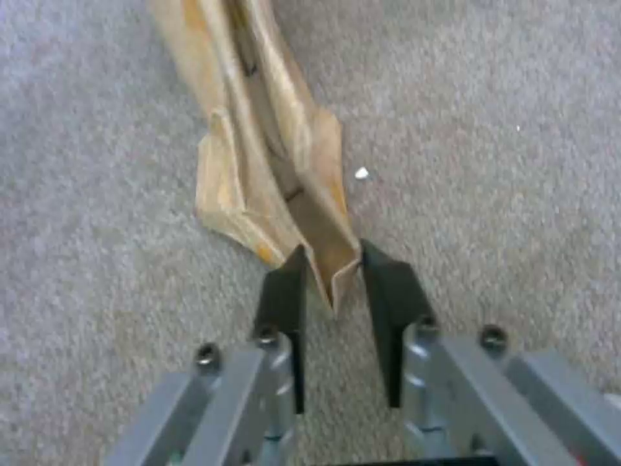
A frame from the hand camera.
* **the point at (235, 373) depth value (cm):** 7
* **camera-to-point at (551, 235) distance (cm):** 16
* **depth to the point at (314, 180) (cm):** 15
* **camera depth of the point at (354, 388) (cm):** 14
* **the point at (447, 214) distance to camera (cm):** 17
